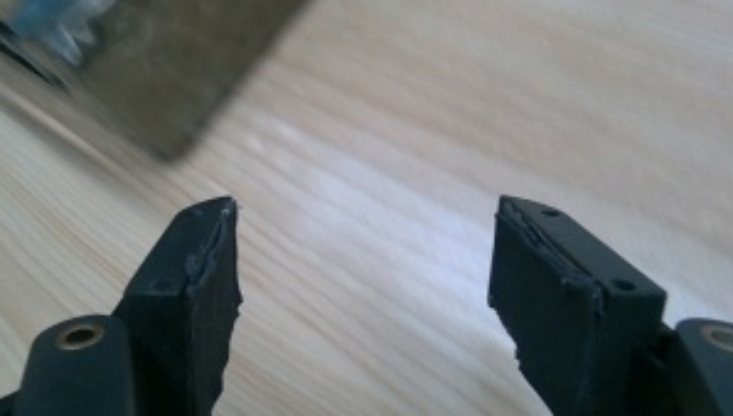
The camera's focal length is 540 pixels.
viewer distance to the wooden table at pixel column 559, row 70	18 centimeters.
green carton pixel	Green carton not visible.
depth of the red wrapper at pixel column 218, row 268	No red wrapper in view.
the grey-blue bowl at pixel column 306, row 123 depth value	Not in the image.
